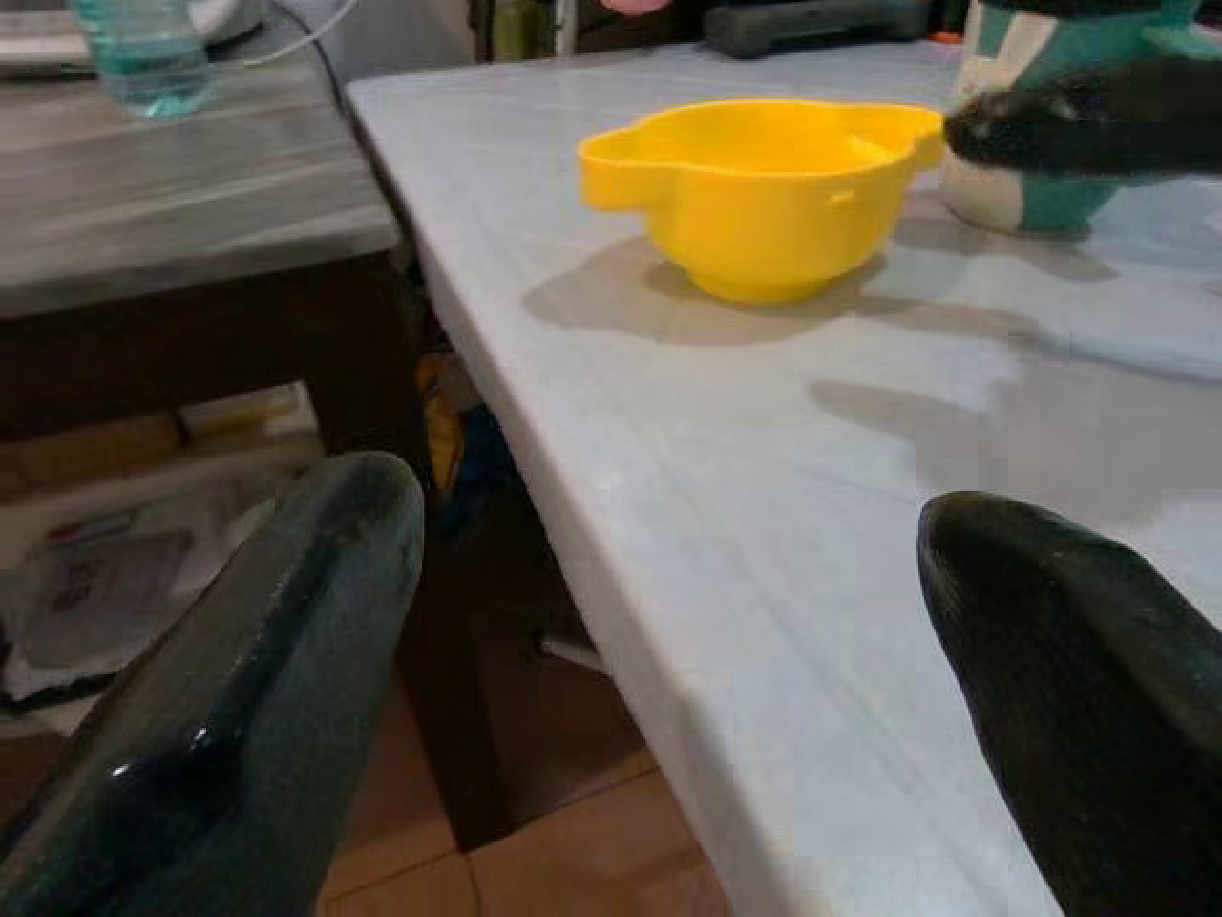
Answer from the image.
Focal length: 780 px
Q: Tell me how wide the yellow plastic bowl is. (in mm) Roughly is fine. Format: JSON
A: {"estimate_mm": 110}
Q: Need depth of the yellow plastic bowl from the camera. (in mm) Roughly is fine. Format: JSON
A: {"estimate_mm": 253}
